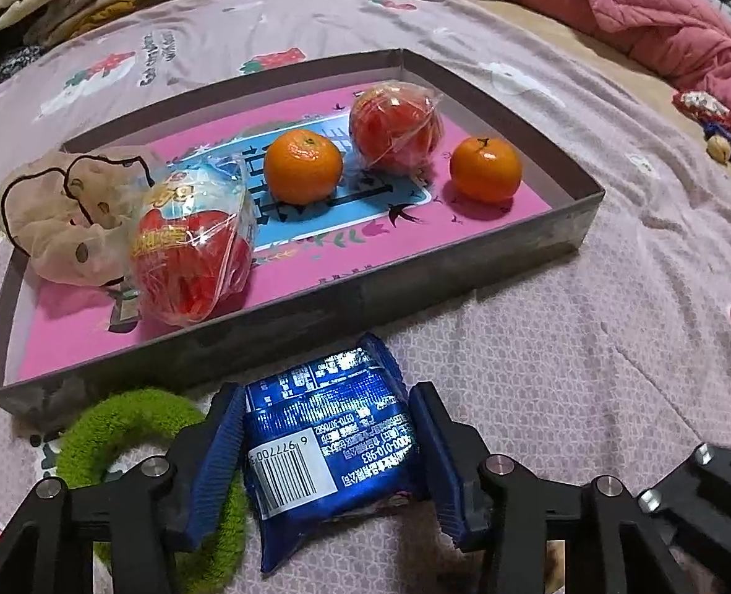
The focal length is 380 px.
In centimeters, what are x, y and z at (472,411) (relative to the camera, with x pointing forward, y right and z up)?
(12.8, 3.8, -4.1)

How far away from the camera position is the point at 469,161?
0.567 ft

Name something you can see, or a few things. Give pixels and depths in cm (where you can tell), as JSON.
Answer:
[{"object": "grey tray", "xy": [276, 322], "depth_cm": 12.5}, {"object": "green scrunchie", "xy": [134, 427], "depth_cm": 11.0}, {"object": "beige scrunchie", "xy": [54, 216], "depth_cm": 14.0}, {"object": "small keychain toy", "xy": [722, 130]}, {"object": "blue snack packet", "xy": [332, 445], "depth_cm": 10.5}]

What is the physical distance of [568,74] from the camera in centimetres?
32.3

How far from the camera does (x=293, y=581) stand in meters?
0.095

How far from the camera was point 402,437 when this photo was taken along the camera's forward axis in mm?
107

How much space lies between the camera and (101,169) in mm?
158

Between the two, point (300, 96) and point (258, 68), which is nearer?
point (300, 96)

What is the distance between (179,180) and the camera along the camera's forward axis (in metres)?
0.123

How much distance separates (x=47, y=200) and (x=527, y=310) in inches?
9.36

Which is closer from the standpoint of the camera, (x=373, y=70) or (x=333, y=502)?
(x=333, y=502)

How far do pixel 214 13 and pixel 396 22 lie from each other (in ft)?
1.050

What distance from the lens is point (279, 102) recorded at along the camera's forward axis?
0.881 ft

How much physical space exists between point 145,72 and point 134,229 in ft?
1.194

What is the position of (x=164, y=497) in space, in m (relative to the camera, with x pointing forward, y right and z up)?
(0.064, -0.042, -0.043)

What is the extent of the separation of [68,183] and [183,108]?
13.1 cm

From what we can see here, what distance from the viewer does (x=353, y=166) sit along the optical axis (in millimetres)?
213

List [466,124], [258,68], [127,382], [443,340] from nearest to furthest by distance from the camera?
[127,382] < [443,340] < [466,124] < [258,68]
